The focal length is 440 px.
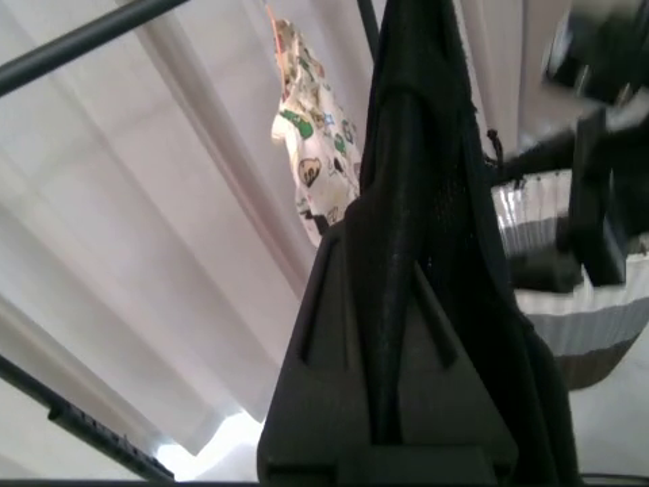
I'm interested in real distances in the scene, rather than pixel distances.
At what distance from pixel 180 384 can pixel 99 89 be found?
0.794m

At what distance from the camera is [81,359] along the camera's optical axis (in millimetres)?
1038

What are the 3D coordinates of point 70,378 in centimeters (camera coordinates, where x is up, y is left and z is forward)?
(-32.3, 60.6, 104.1)

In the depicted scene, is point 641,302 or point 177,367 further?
point 177,367

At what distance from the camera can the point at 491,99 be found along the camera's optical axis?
4.870 ft

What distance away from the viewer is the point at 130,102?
2.865ft

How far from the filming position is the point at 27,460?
40.58 inches

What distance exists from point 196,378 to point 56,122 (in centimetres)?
75.9

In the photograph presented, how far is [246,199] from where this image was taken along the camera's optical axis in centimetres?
111.2

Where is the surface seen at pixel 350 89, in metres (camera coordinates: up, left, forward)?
(0.399, -0.070, 1.145)

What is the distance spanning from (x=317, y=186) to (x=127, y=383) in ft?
2.856

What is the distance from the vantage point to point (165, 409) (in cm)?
122.9

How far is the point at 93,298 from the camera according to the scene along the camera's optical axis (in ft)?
3.262

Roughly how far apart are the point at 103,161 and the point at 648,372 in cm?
136.2

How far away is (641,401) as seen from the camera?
1046 mm

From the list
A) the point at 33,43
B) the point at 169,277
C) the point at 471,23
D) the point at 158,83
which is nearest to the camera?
the point at 33,43

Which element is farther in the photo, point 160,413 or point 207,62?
point 160,413

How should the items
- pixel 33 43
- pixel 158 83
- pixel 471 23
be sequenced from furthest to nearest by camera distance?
pixel 471 23 → pixel 158 83 → pixel 33 43

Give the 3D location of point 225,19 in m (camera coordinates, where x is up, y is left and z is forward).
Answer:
(0.466, 0.206, 0.911)

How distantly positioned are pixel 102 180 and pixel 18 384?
469 mm

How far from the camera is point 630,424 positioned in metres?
1.018

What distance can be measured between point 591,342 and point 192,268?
3.097ft

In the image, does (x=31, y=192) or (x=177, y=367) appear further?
(x=177, y=367)
